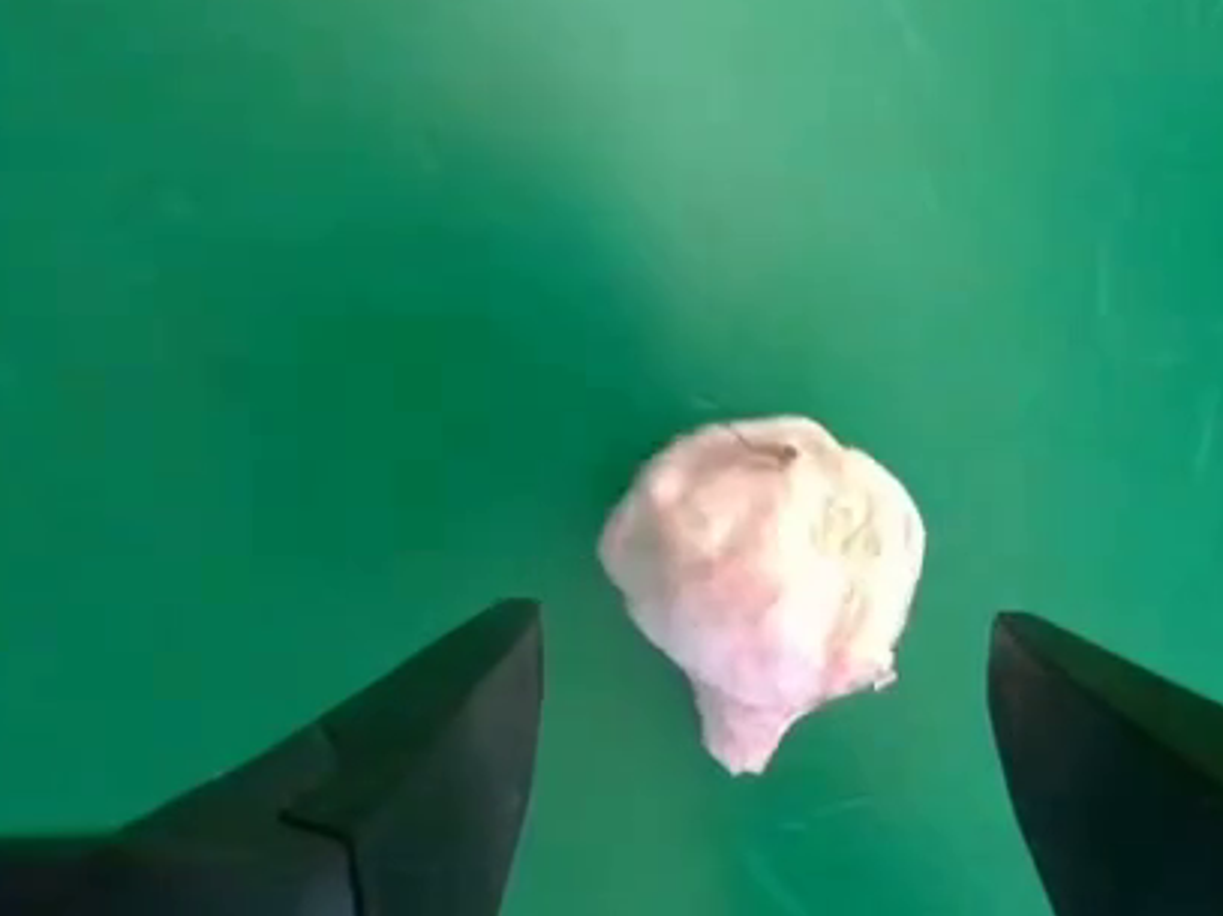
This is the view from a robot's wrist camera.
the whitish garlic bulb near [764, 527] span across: 0.040 metres.
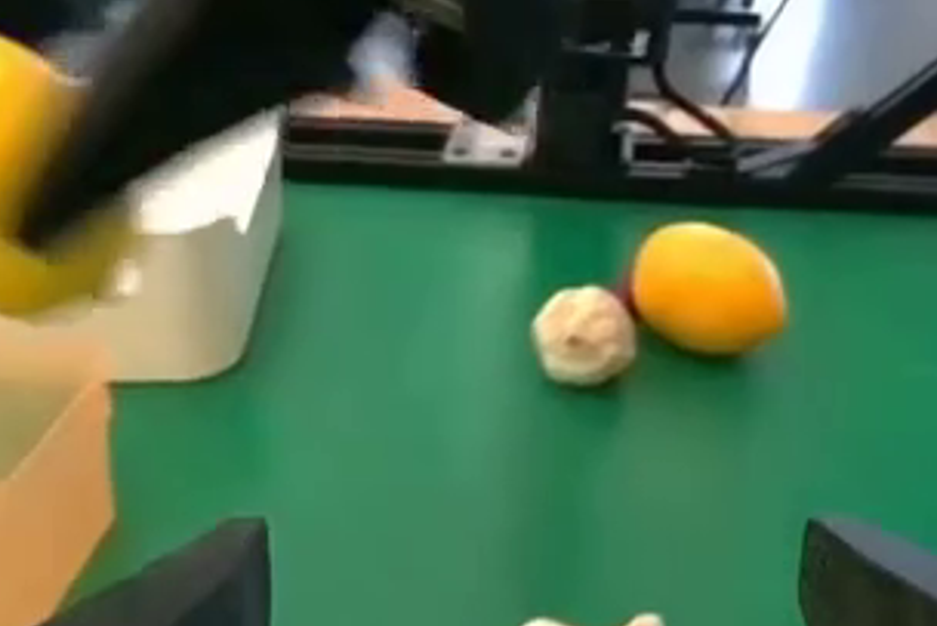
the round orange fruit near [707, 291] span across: 0.069 metres.
